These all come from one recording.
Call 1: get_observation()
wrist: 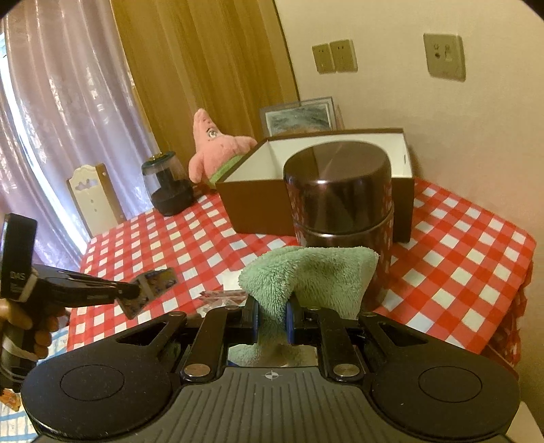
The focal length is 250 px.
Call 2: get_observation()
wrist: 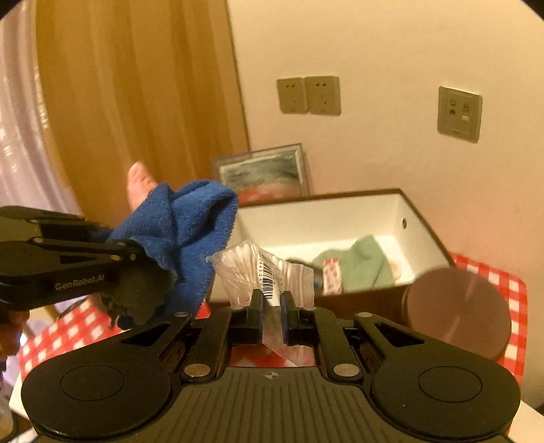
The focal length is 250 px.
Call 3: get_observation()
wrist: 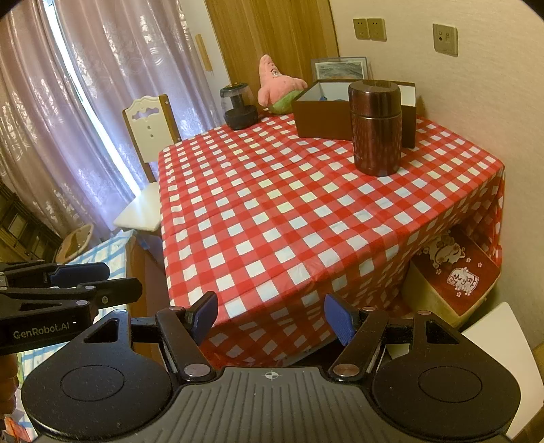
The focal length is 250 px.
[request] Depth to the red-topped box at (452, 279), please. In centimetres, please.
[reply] 54.0 centimeters
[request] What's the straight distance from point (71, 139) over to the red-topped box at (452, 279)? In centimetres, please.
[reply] 217.4 centimeters
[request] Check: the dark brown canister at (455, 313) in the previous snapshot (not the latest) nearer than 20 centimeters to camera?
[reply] yes
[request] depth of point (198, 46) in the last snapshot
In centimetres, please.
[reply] 98.4 centimeters
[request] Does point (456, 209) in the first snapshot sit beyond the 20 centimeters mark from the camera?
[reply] yes
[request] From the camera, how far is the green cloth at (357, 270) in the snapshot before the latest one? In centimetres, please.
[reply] 38.2 centimeters
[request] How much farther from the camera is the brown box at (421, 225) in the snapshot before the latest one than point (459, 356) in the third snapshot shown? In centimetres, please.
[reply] 32.8 centimeters
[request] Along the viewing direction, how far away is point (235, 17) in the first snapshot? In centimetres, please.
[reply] 57.0 centimeters
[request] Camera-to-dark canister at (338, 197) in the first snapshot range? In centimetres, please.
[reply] 20.5 centimeters
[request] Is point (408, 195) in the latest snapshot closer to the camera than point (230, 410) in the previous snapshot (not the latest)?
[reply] no
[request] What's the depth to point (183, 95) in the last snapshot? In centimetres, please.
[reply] 148.5 centimeters
